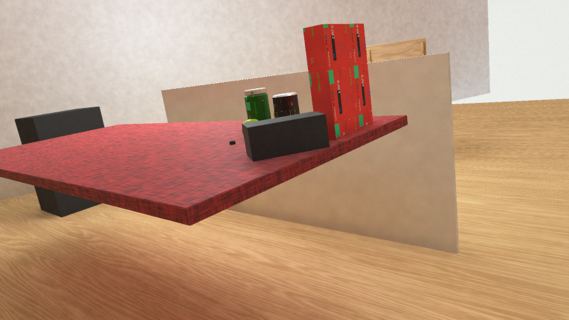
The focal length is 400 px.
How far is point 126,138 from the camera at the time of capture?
160.0 cm

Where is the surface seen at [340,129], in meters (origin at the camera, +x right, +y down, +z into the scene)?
(0.136, -0.074, 0.975)

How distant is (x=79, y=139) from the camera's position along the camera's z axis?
183.9cm

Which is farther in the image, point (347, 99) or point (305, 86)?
point (305, 86)

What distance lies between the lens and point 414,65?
1453mm

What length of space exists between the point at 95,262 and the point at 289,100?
139.9 cm

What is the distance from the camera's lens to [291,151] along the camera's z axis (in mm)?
875

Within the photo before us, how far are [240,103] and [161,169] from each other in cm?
123.8

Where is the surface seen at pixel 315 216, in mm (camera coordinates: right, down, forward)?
(155, 280, 1969)

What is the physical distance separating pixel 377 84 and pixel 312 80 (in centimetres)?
68.7

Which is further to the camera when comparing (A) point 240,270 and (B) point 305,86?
(B) point 305,86

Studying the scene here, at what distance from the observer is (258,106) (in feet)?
4.00

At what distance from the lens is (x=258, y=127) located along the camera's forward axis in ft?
2.78

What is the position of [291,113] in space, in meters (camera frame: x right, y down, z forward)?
(0.019, -0.134, 1.159)

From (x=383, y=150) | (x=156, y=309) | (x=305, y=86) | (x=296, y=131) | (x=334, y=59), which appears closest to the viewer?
(x=296, y=131)

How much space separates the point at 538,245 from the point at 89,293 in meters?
1.79

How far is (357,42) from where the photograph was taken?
103.2 cm

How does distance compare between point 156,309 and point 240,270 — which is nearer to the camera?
point 156,309

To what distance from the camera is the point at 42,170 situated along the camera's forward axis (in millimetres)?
1143

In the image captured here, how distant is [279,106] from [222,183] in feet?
1.61

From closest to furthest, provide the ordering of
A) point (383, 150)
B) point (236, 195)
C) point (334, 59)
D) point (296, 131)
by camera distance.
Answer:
point (236, 195), point (296, 131), point (334, 59), point (383, 150)

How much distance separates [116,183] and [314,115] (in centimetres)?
44.4

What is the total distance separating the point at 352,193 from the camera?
1.78 meters
